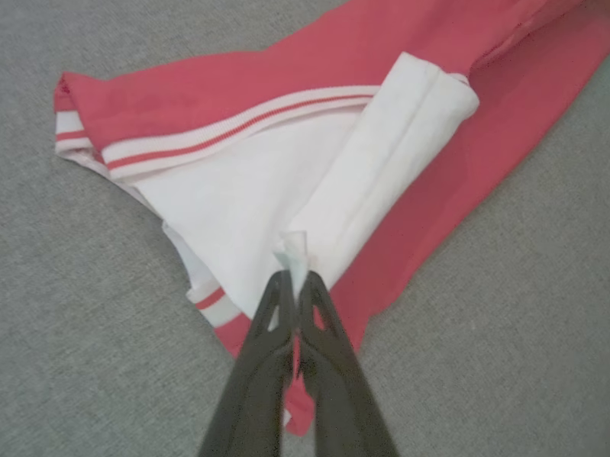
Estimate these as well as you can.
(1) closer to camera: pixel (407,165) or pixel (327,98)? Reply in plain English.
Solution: Pixel (407,165) is closer.
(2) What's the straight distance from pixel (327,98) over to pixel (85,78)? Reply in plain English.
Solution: Just about 0.111 m.
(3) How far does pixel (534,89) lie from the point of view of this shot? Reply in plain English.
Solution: Maybe 0.250 m.
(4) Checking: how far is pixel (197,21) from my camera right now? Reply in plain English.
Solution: About 0.212 m.
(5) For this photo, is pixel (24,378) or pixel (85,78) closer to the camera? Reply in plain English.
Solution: That would be pixel (24,378).
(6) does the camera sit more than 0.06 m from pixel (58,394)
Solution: Yes
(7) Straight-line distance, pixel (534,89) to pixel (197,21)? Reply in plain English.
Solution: Best guess: 0.214 m.
